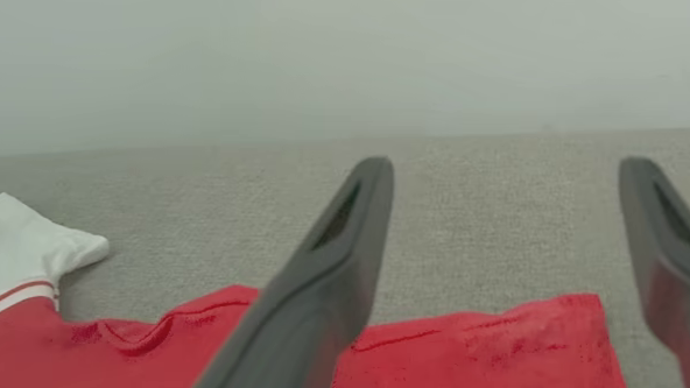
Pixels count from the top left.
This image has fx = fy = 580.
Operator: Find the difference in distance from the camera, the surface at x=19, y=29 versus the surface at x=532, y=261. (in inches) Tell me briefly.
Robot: The surface at x=19, y=29 sits 17.1 in further back.
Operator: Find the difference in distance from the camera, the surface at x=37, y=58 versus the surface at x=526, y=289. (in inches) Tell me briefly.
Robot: The surface at x=37, y=58 sits 18.3 in further back.
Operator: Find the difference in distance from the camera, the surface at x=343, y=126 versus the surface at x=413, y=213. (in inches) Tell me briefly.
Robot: The surface at x=343, y=126 sits 12.1 in further back.
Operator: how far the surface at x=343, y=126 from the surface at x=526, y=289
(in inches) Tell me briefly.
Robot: roughly 16.2 in
